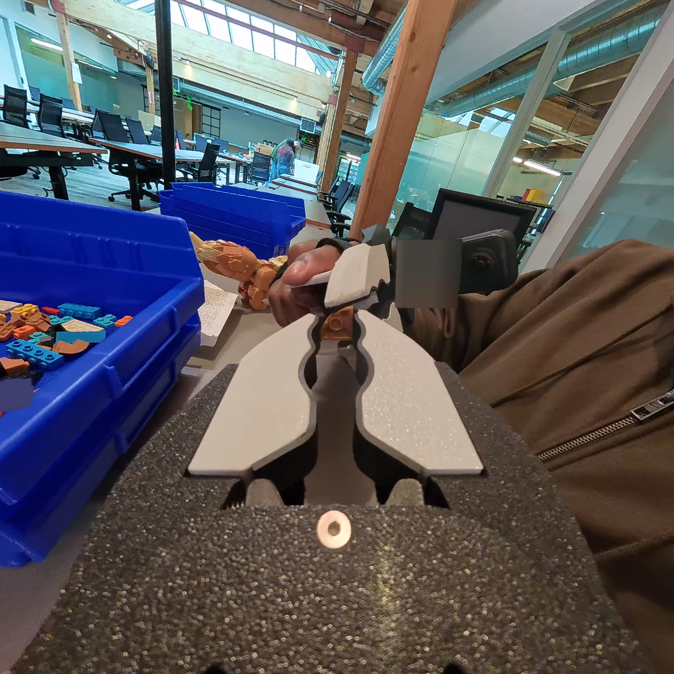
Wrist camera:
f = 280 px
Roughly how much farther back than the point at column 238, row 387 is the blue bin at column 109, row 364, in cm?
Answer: It's 7.1 cm farther away.
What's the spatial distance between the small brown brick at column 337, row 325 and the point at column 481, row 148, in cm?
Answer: It comes to 378.2 cm.
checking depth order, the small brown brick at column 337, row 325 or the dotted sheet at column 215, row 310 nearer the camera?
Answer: Going with the small brown brick.
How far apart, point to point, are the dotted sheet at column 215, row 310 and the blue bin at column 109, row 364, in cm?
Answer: 21.4 cm or so.
